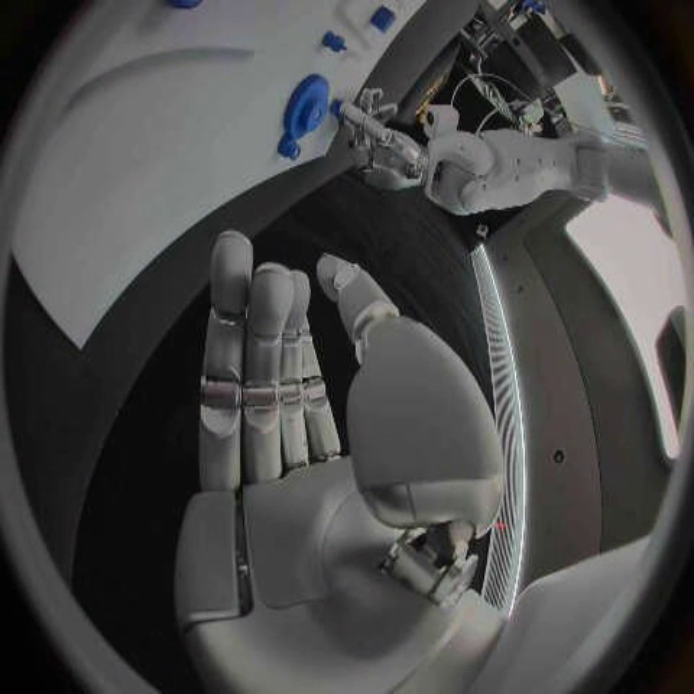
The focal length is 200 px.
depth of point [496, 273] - 1.88 metres
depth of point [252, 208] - 0.22 metres
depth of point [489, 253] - 2.10 metres
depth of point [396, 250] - 1.18 metres
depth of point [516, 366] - 1.29 metres
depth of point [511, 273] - 1.64 metres
